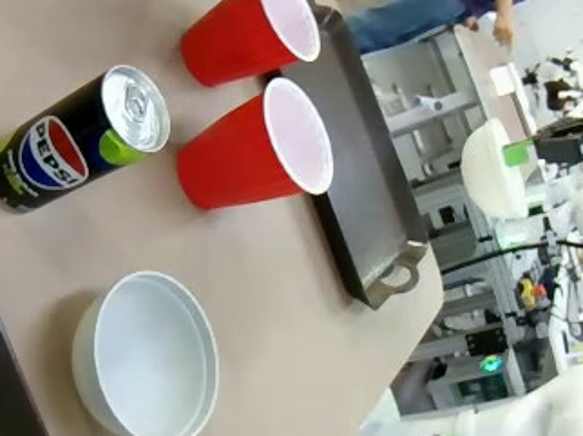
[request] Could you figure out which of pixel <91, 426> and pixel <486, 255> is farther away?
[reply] pixel <486, 255>
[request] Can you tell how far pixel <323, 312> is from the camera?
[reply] 73.8 centimeters
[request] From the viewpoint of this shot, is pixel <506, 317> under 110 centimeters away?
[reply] no
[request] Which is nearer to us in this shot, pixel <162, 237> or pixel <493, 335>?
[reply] pixel <162, 237>
